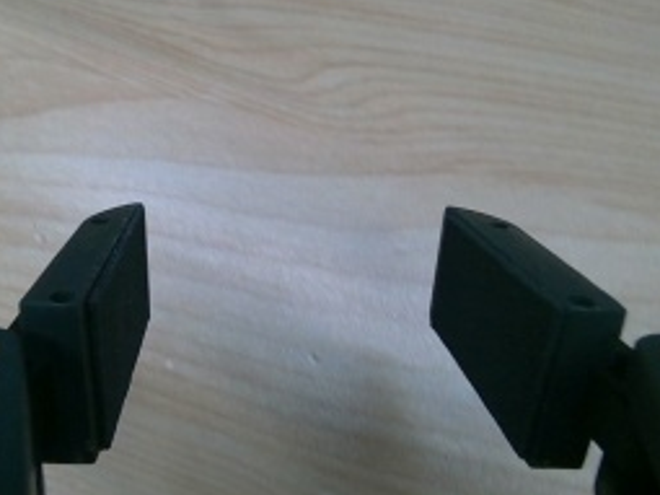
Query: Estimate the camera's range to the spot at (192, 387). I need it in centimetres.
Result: 12.3 cm
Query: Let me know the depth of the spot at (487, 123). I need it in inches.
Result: 6.4 in
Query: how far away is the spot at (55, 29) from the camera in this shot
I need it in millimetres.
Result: 164 mm
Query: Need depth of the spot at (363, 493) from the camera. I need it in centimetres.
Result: 11.9 cm
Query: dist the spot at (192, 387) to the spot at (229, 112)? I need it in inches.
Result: 3.0 in
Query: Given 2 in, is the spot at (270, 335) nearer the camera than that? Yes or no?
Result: No
